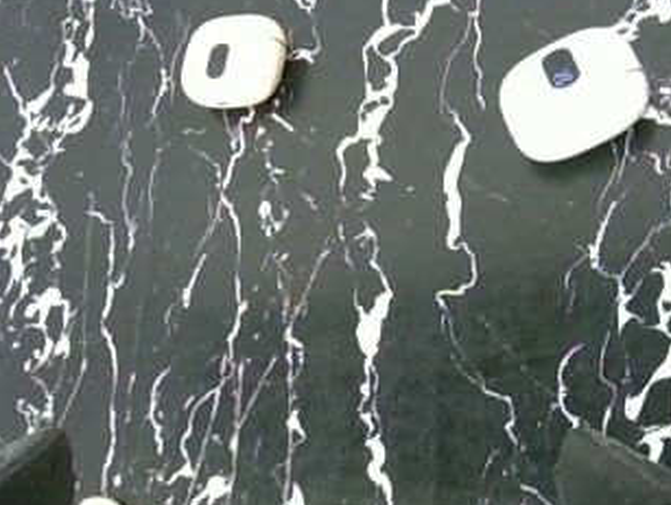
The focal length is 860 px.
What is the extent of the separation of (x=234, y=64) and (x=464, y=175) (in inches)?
5.00

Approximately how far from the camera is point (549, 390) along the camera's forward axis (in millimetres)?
319

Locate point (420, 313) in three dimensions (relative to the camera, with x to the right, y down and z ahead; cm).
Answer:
(3.5, 2.6, 35.4)

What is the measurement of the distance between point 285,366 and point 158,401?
0.069 meters

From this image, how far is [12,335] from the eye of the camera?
456 millimetres

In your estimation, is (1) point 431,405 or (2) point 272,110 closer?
(1) point 431,405

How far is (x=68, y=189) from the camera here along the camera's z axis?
0.473 metres

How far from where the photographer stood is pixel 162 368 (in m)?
0.403

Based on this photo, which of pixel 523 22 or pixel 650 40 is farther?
pixel 523 22

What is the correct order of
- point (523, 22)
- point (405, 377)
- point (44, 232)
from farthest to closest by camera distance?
point (44, 232), point (523, 22), point (405, 377)

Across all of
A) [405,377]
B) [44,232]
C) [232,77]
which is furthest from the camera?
[44,232]

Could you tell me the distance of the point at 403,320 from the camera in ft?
1.169

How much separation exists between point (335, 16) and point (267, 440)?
207 mm

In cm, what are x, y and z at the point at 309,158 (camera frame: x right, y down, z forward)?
(-1.2, -4.3, 40.6)

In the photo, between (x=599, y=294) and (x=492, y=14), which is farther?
(x=492, y=14)

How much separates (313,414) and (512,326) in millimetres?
91

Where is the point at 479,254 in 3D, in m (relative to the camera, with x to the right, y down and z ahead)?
(0.058, 0.001, 0.351)

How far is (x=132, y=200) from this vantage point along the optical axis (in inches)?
17.69

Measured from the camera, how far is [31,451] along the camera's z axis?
129mm

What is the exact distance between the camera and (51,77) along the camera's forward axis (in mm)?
513

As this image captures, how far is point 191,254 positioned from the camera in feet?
1.374

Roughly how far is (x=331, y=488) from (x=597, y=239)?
0.145 m

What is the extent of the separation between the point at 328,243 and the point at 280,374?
0.062 m
